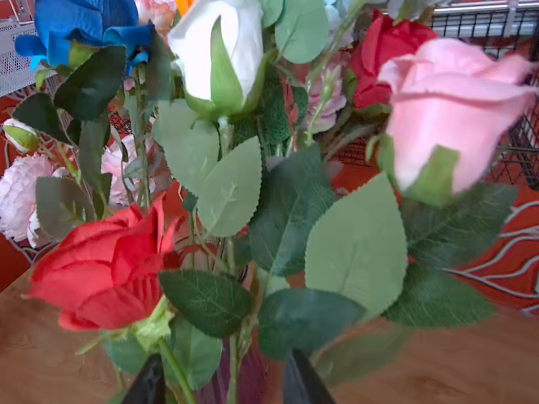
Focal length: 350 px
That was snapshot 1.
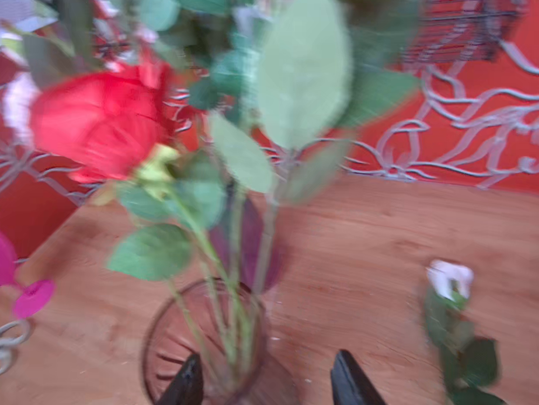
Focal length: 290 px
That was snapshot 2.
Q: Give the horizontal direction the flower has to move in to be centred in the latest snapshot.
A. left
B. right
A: B.
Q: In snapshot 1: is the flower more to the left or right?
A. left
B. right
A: B.
